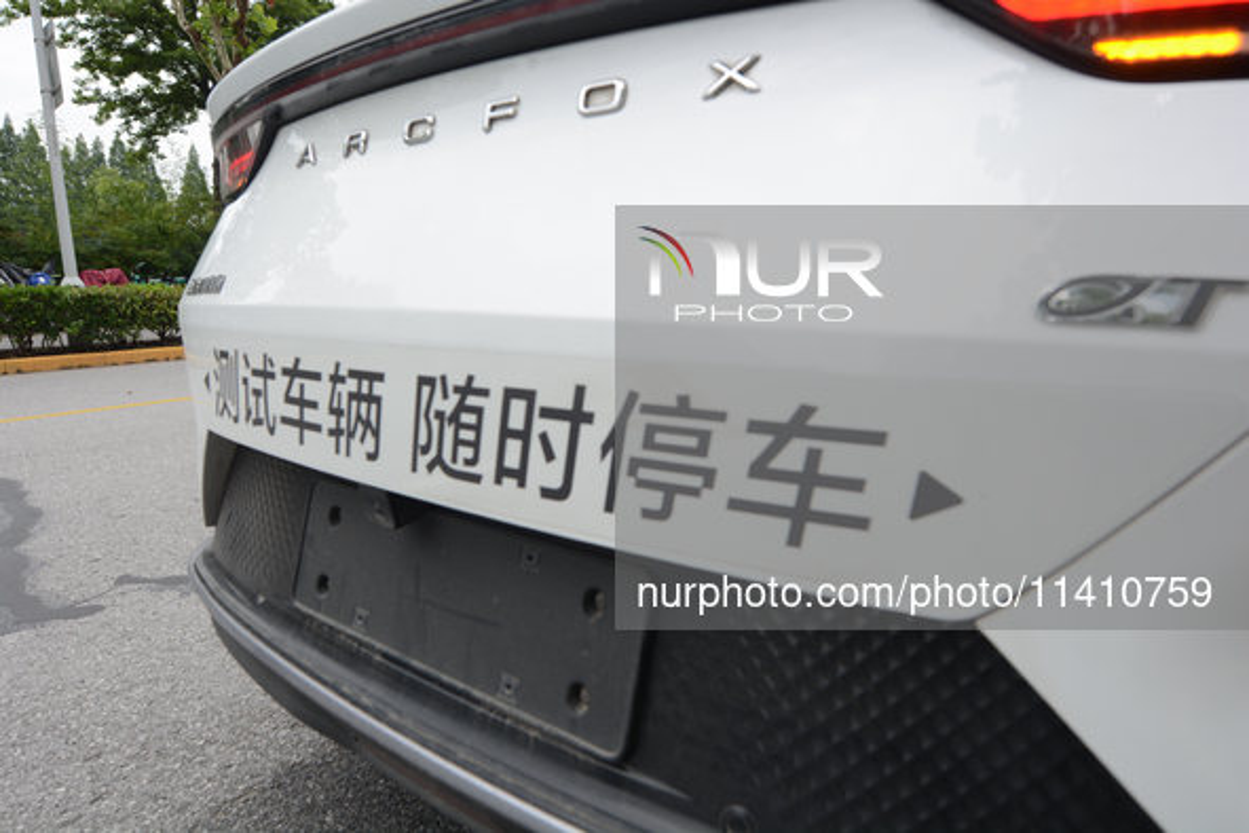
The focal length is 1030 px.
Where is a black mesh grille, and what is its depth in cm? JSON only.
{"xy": [263, 521], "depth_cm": 136.0}
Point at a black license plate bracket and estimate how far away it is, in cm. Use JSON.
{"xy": [480, 612], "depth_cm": 110.0}
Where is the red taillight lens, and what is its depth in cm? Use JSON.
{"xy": [239, 157], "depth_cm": 143.1}
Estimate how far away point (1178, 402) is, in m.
0.740
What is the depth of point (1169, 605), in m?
0.748
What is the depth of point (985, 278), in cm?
79.0
